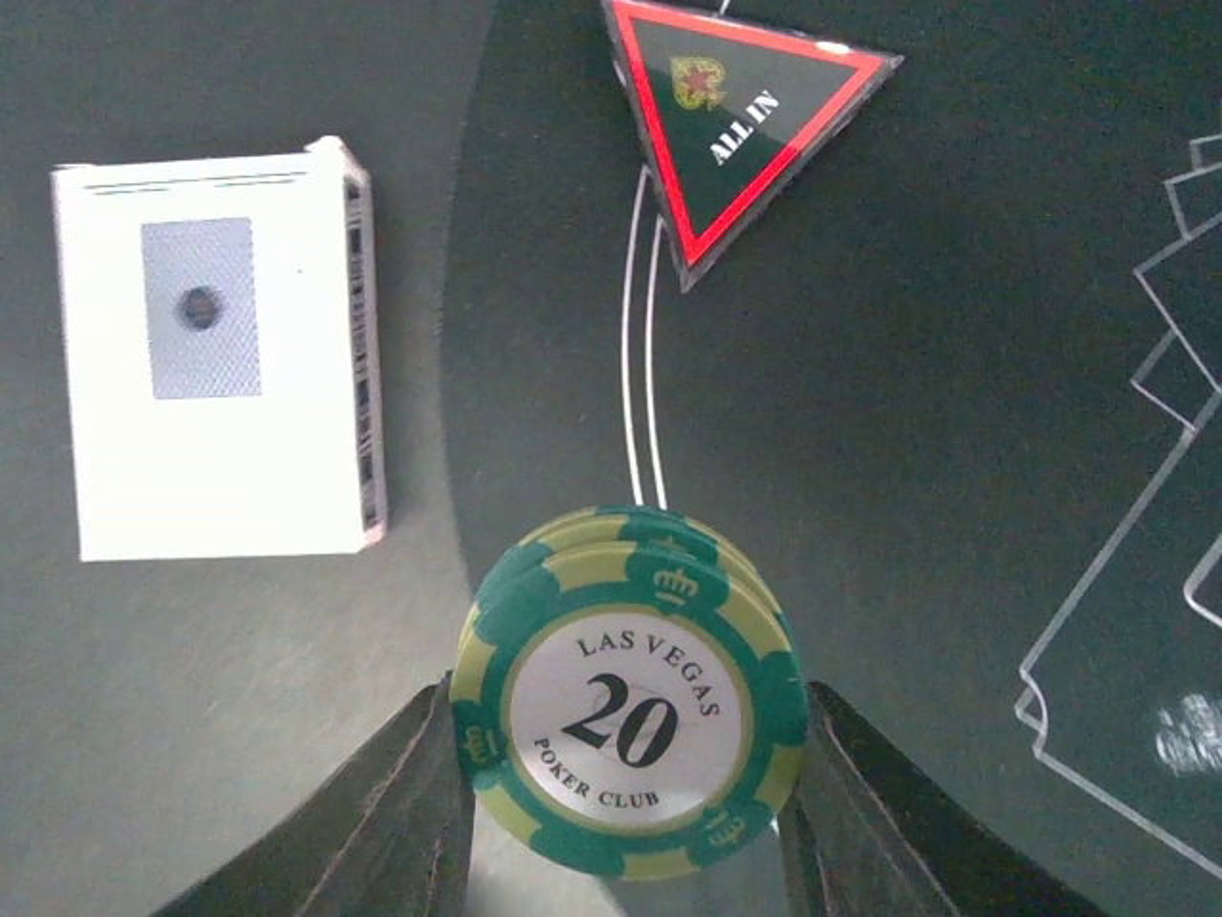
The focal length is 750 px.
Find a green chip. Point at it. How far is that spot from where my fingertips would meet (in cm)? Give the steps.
Where the fingertips would meet: at (625, 721), depth ≈ 9.6 cm
Green chip: at (631, 692), depth ≈ 7.9 cm
Ahead = object depth − fingertip depth = 7.9 − 9.6 = -1.7 cm
Right of the fingertips ≈ 0.0 cm
Down from the fingertips ≈ -0.9 cm
Straight-line distance = √(ahead² + right² + down²) = √((-1.7)² + 0.0² + (-0.9)²) = 1.9 cm
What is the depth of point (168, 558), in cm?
18.7
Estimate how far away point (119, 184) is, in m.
0.165
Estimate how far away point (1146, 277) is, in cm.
17.1
